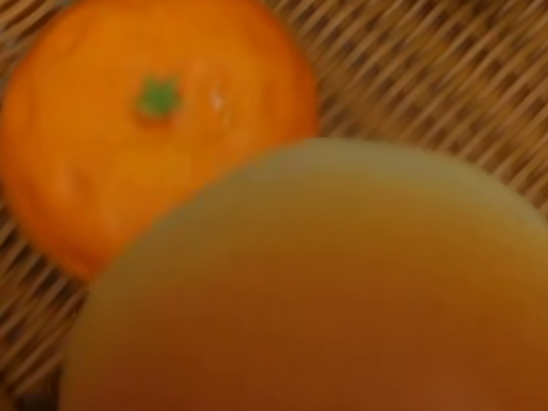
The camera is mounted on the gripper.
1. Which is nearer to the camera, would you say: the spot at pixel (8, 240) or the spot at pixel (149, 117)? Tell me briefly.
The spot at pixel (149, 117) is in front.
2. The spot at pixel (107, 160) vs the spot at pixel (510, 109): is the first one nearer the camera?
Yes
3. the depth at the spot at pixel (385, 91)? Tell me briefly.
0.274 m.
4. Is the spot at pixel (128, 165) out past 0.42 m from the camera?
No
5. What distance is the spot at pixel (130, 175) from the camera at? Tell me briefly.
0.227 m from the camera.
